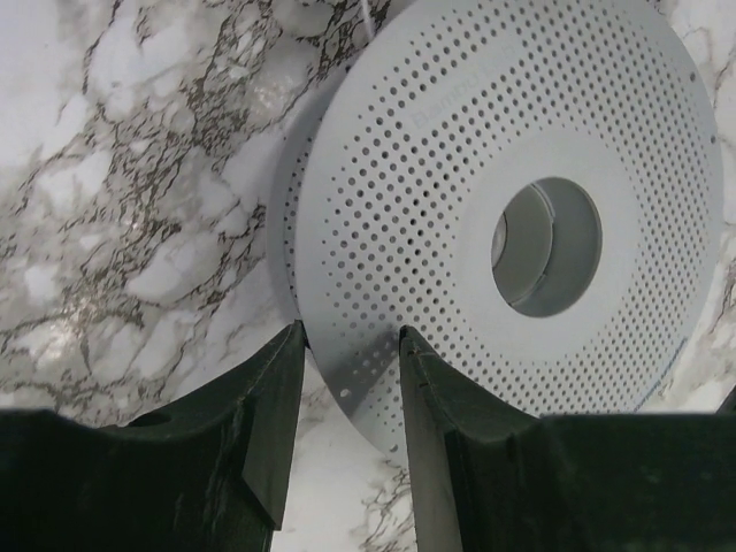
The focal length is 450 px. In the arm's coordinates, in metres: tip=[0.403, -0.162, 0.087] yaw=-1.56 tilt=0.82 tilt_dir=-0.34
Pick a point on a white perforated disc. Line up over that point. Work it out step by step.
White perforated disc: pixel (476, 102)
Going straight down, the gripper lands at: (351, 338)
Offset right in the picture ~ 0.042 m
Offset up in the picture ~ 0.078 m
Picture right, in the arm's axes = (cos(yaw), sin(yaw)) = (cos(-1.56), sin(-1.56)) = (0.011, -1.000)
Picture up, in the arm's axes = (-sin(yaw), cos(yaw)) = (1.000, 0.011)
Move = offset right * picture right + offset up * picture up = 0.042 * (0.011, -1.000) + 0.078 * (1.000, 0.011) = (0.078, -0.041) m
New position = tip + move = (0.403, -0.162) + (0.078, -0.041) = (0.481, -0.203) m
Distance to move = sqrt(0.078**2 + (-0.041)**2) = 0.088 m
Lined up already (within 0.02 m)? 0.088 >= 0.02, so no
